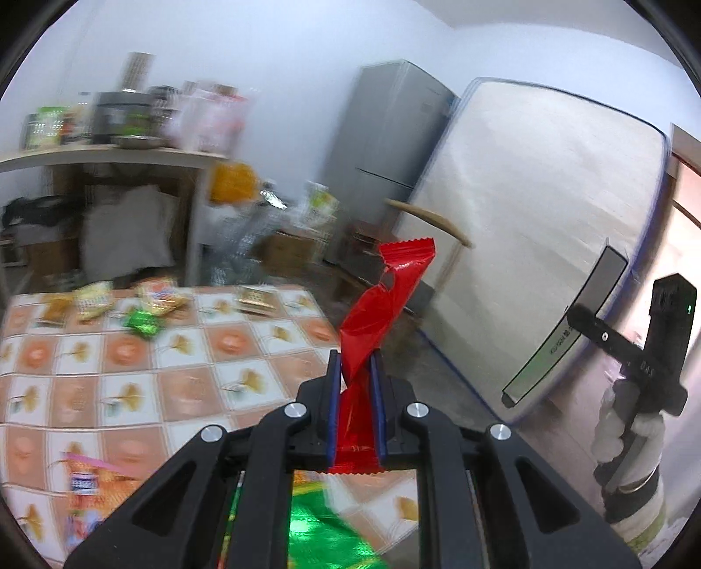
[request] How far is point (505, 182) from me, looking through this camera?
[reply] Close to 1.24m.
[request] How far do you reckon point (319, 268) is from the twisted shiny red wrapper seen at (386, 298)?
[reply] approx 1.80m
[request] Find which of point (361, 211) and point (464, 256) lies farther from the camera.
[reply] My answer is point (361, 211).
